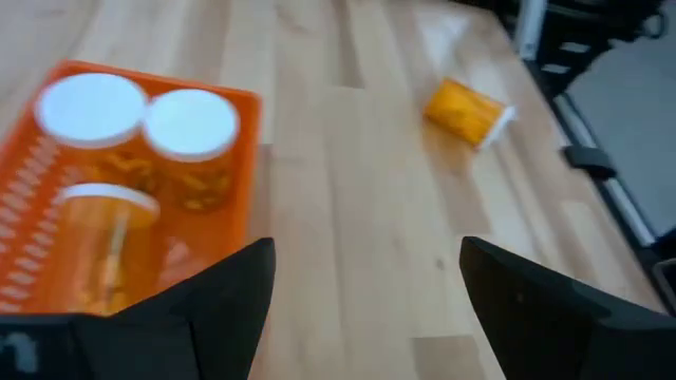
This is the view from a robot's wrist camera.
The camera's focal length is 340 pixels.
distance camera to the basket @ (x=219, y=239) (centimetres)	21.5
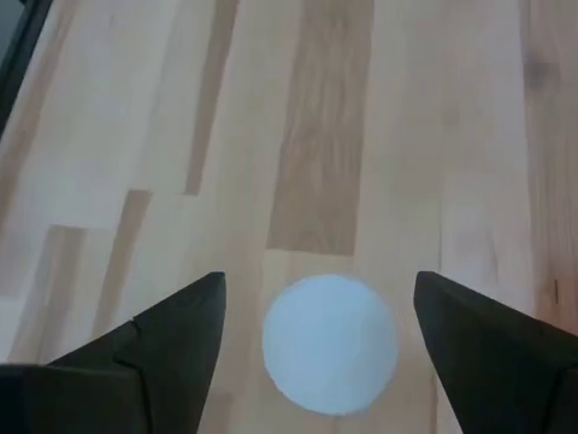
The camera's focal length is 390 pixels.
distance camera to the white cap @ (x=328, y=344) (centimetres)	12.9
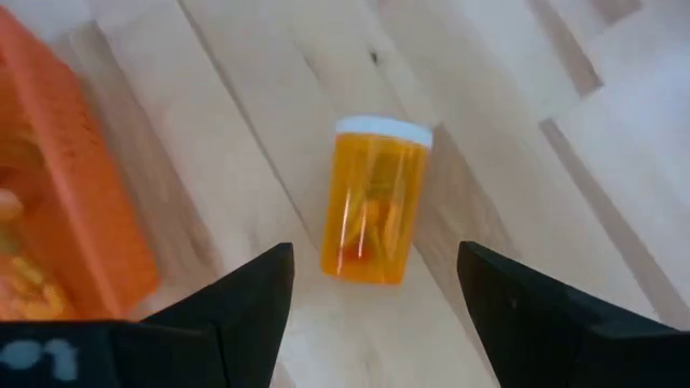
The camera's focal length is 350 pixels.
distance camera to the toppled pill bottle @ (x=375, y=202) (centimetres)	15.3
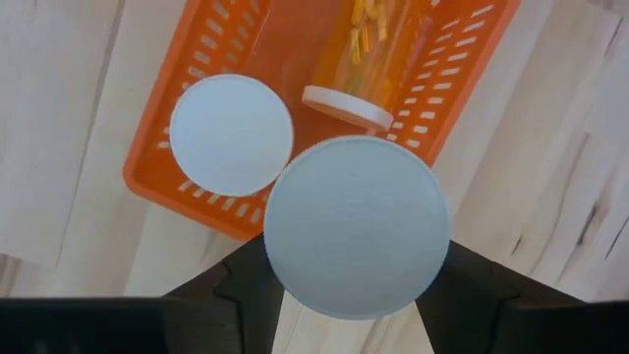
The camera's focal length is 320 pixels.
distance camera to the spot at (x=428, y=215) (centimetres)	7.8
